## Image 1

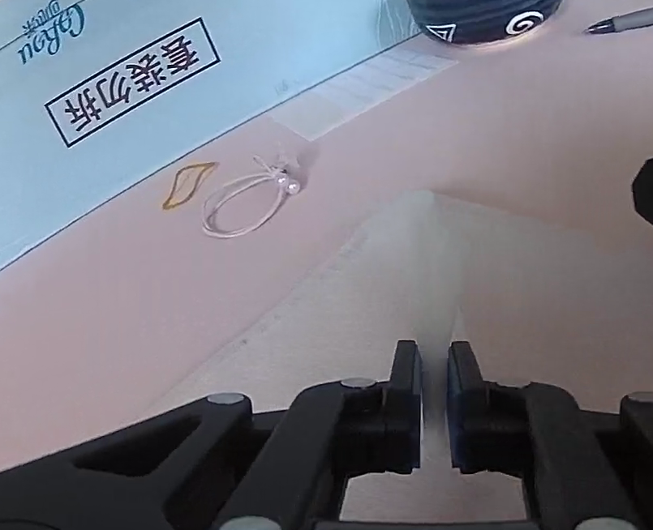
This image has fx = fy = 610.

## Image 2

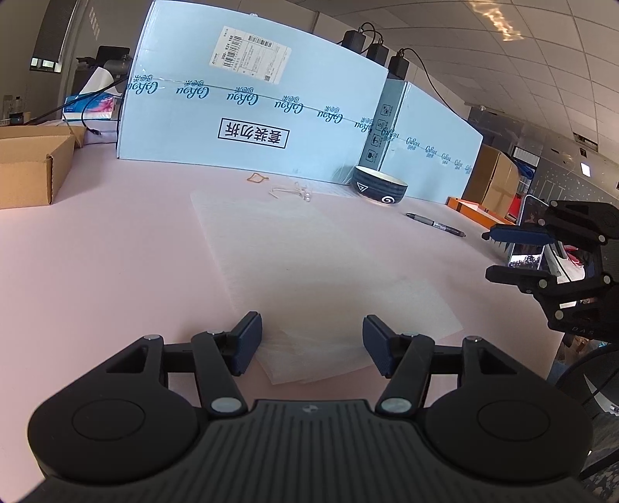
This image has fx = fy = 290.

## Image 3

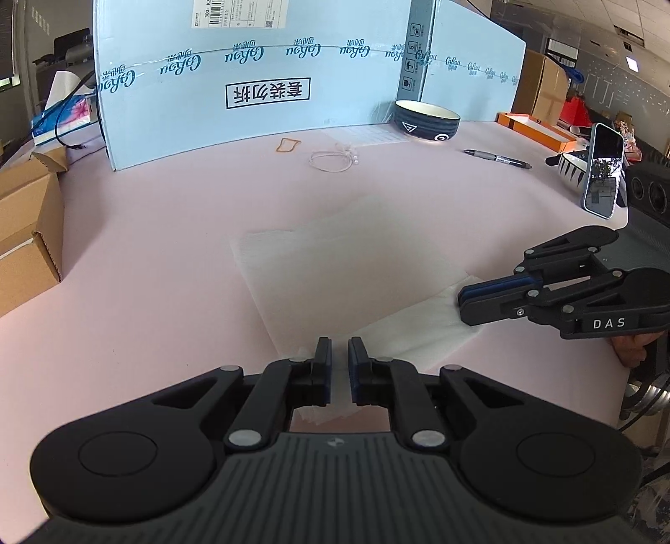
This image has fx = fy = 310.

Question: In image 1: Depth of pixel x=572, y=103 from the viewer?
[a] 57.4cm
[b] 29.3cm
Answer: b

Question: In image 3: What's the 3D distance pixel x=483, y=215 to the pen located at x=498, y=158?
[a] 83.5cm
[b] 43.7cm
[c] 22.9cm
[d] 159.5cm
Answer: c

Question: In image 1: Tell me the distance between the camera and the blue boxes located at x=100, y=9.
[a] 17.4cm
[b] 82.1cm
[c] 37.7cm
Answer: c

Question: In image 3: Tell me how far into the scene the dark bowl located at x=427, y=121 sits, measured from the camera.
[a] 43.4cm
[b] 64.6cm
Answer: a

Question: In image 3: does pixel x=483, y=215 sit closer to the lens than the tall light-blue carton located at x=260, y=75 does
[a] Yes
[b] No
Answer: a

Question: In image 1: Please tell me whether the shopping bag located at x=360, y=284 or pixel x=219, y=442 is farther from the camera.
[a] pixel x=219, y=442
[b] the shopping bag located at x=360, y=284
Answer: b

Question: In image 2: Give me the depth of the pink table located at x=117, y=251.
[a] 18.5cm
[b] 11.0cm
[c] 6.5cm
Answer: a

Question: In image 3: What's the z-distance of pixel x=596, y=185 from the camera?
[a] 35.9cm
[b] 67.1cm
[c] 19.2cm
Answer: a

